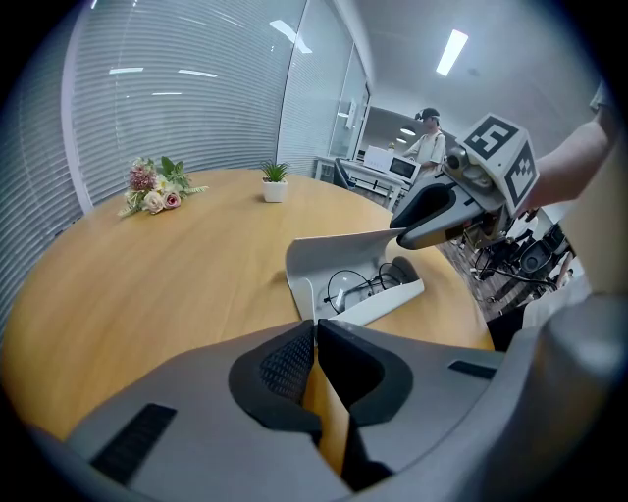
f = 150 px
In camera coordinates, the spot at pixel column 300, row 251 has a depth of 5.7 inches.
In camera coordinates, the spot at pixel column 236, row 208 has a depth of 10.8 inches.
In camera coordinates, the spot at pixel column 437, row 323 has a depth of 5.7 inches.
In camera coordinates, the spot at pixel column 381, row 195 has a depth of 135.0 inches.
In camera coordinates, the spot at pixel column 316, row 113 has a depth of 44.5 inches.
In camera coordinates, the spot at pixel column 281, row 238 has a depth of 8.7 inches.
